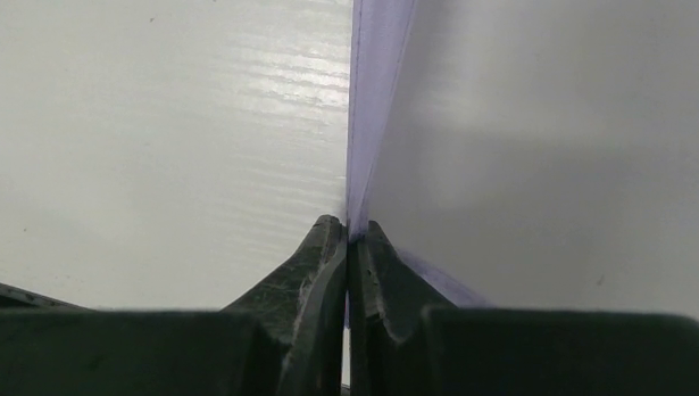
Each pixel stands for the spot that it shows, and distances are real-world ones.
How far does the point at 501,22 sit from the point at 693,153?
0.194 feet

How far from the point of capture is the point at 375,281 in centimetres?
9.6

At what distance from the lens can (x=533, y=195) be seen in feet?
0.458

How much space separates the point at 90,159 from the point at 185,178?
0.041m

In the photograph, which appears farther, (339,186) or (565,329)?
(339,186)

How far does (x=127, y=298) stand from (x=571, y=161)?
0.182m

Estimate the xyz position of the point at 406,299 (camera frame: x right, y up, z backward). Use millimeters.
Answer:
(10, -18, -86)

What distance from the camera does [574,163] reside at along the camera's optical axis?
132 mm

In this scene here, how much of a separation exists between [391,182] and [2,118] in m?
0.155

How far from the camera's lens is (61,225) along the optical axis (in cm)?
20.5

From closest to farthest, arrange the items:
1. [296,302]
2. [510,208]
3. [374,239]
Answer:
[296,302], [374,239], [510,208]

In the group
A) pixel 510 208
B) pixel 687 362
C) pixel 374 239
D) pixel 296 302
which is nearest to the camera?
pixel 687 362

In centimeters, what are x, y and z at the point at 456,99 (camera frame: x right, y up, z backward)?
(3.0, 2.7, -13.4)

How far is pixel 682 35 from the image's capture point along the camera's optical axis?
0.112 meters

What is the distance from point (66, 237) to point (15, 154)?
0.127ft

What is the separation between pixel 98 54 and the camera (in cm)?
16.3

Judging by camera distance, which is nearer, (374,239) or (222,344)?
(222,344)

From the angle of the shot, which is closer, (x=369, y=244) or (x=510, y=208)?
(x=369, y=244)

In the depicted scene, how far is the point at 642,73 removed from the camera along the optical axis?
0.387 feet

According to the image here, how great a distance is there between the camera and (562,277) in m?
0.148

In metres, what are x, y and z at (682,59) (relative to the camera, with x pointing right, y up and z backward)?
(0.080, 0.033, -0.114)

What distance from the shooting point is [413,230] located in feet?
0.512

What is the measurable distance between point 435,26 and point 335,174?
0.055 meters
